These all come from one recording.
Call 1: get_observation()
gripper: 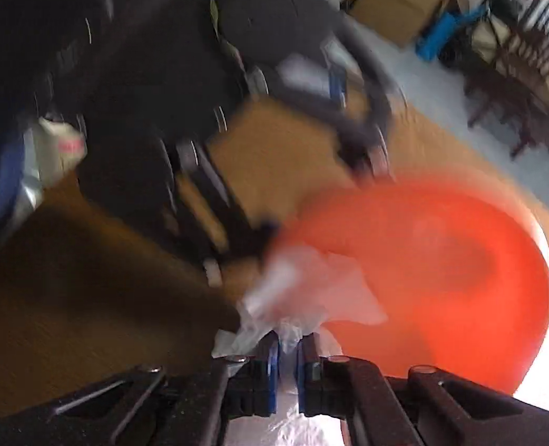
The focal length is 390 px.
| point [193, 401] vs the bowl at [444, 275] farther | The bowl at [444, 275] |
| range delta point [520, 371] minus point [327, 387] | 0.073 m |
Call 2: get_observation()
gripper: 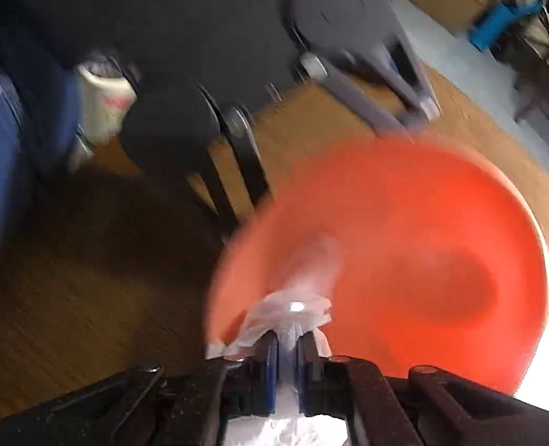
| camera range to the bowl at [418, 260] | 0.177 m |
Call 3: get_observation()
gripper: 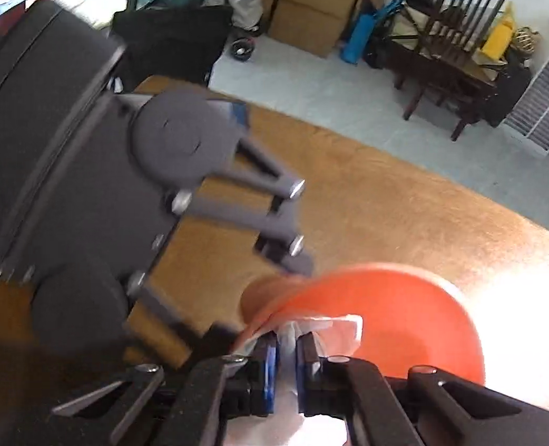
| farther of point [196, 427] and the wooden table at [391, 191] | The wooden table at [391, 191] |
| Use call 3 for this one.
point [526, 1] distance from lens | 2.193 m |
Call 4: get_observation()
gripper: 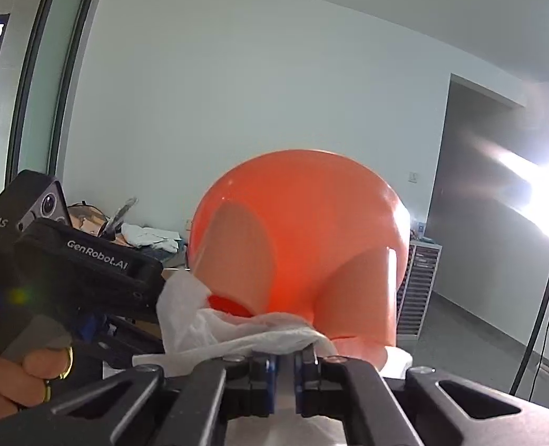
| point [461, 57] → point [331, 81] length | 1.467 m |
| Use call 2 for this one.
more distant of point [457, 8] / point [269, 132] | Point [457, 8] |
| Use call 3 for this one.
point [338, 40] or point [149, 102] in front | Point [149, 102] |
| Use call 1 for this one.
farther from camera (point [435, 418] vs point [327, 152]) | Point [327, 152] |
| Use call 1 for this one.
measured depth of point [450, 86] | 2.350 m |
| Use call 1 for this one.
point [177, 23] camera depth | 0.147 m |
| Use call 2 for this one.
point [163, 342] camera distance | 0.214 m |
